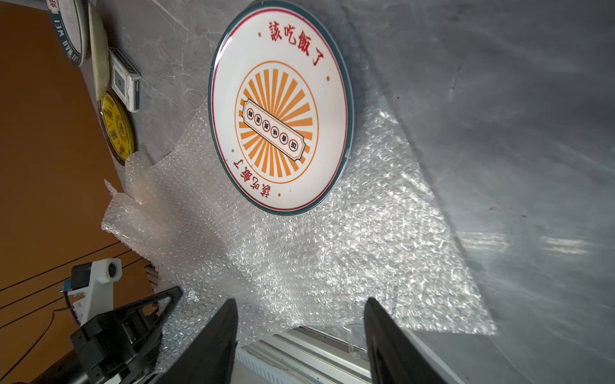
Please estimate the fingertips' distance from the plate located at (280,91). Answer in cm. 18 centimetres
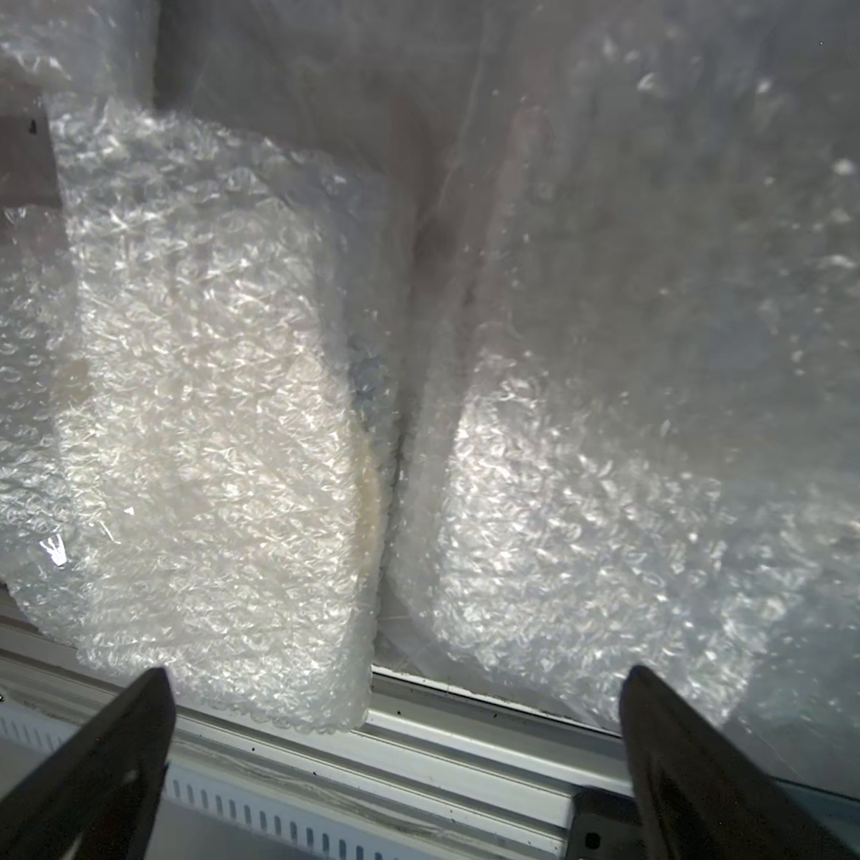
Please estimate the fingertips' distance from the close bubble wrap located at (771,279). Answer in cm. 12 centimetres
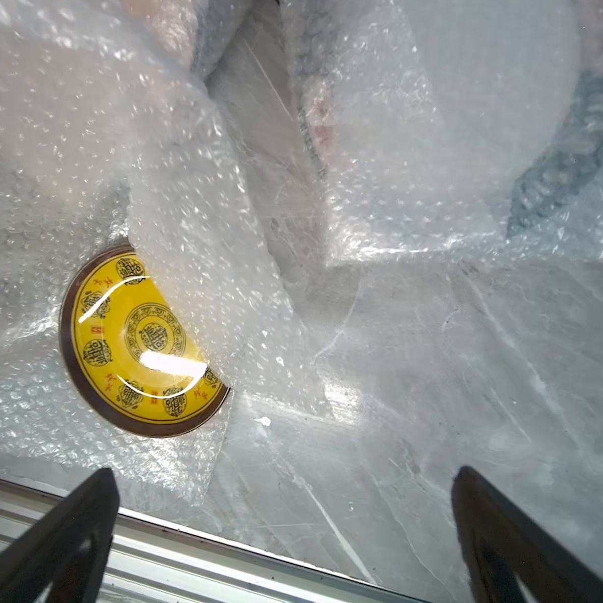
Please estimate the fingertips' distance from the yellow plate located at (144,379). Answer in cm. 23 centimetres
